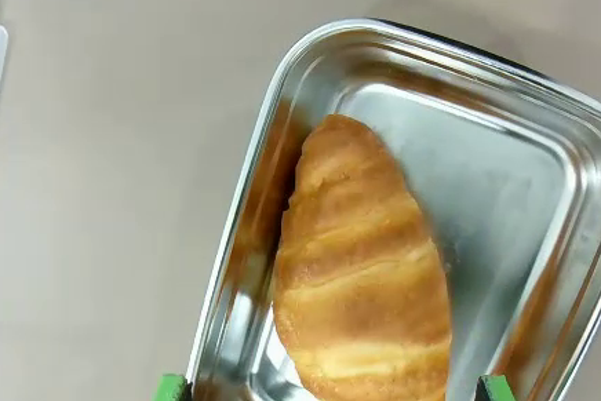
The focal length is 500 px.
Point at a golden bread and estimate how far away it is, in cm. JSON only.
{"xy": [361, 288], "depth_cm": 17.0}
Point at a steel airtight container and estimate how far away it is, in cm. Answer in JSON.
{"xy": [582, 164], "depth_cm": 18.0}
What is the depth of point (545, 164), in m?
0.188
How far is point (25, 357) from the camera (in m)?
0.269
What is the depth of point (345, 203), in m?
0.174
